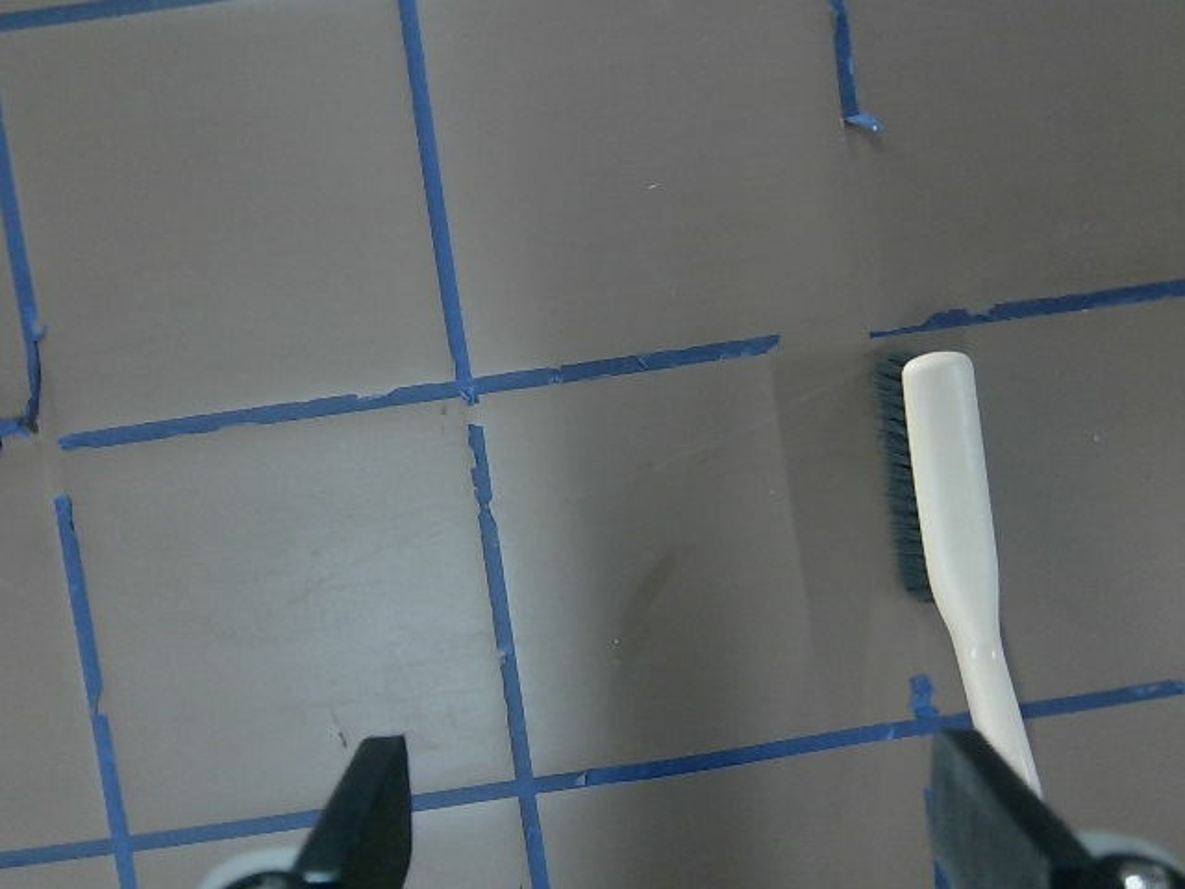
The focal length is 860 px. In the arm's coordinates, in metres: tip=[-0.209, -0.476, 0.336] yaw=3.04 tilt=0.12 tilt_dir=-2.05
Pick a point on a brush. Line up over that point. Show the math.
Brush: at (939, 500)
Where the gripper would land: (599, 545)
Offset right in the image ≈ 0.179 m
Offset up in the image ≈ 0.024 m
Image right, in the arm's axes = (cos(yaw), sin(yaw)) = (cos(3.04), sin(3.04)) = (-0.995, 0.101)
Image up, in the arm's axes = (-sin(yaw), cos(yaw)) = (-0.101, -0.995)
Move = offset right * image right + offset up * image up = 0.179 * (-0.995, 0.101) + 0.024 * (-0.101, -0.995) = (-0.181, -0.006) m
New position = tip + move = (-0.209, -0.476) + (-0.181, -0.006) = (-0.390, -0.482) m
Length of the move = sqrt((-0.181)^2 + (-0.006)^2) = 0.181 m
Lined up already (within 0.02 m)? 0.181 >= 0.02, so no
